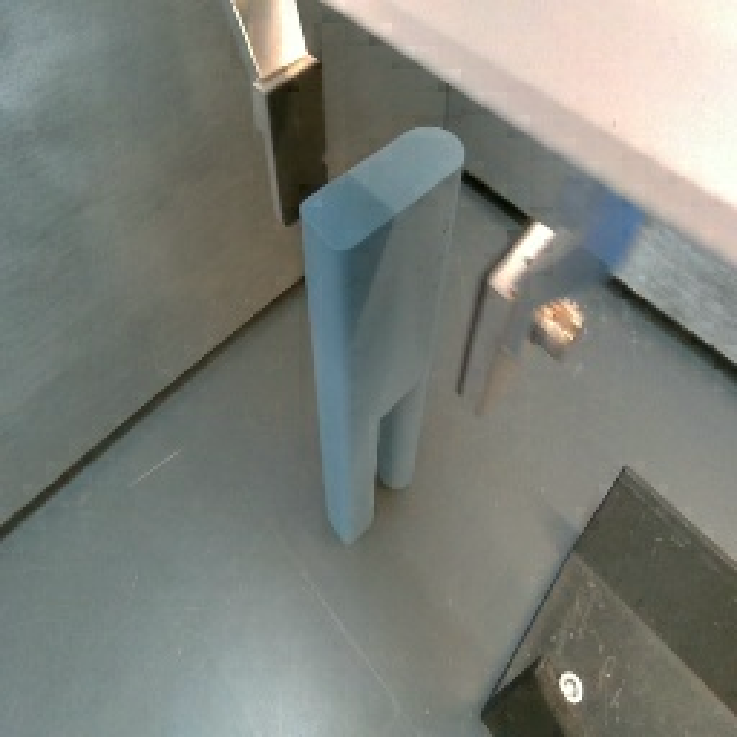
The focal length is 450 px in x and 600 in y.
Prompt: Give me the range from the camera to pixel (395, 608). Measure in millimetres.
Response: ~218 millimetres

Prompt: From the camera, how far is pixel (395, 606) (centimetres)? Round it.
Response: ~22 centimetres

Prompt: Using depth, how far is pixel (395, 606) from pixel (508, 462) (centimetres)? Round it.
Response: ~9 centimetres

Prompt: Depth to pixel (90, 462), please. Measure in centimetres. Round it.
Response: ~25 centimetres

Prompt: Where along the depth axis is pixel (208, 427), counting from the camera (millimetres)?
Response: ~264 millimetres

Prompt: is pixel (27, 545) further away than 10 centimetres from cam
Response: Yes

